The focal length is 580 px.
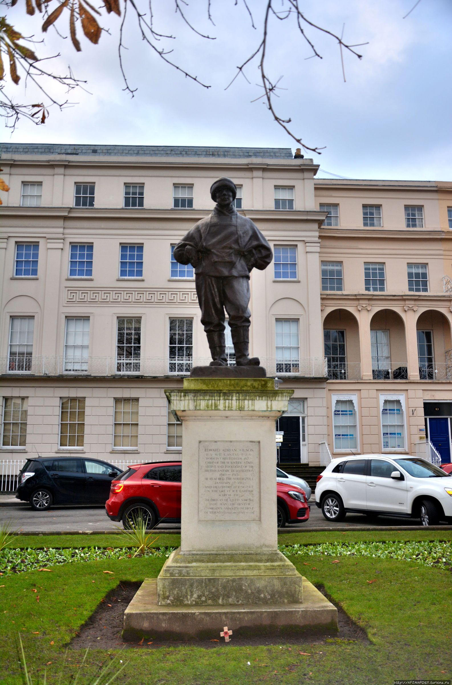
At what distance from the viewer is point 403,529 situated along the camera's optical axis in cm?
1102

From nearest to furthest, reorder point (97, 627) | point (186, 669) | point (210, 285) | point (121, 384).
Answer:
1. point (186, 669)
2. point (97, 627)
3. point (210, 285)
4. point (121, 384)

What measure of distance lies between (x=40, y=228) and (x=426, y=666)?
88.1 ft

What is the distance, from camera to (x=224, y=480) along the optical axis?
602 cm

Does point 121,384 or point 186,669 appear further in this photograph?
point 121,384

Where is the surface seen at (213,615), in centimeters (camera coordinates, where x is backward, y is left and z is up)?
(-533, 11, -251)

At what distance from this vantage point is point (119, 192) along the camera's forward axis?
28.8 m

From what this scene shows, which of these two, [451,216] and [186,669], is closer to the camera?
[186,669]

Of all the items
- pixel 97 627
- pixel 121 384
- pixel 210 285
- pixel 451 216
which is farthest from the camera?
pixel 451 216

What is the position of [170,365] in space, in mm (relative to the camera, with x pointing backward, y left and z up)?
(-27000, 2605, -1090)

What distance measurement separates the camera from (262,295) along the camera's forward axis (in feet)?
90.7

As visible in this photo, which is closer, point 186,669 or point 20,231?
point 186,669

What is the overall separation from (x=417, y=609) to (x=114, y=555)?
4556mm

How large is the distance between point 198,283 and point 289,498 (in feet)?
23.0

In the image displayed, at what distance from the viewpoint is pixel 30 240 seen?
2791cm

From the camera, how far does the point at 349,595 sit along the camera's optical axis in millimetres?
6453

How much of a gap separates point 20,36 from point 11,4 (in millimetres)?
496

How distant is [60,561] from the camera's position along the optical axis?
8.33 meters

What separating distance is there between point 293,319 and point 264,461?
2205 centimetres

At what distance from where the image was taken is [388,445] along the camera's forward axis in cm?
2800

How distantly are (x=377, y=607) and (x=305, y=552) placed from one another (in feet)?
9.62

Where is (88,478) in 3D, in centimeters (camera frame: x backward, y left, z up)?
(-1844, 438, -433)

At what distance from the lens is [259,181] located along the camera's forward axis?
2862cm
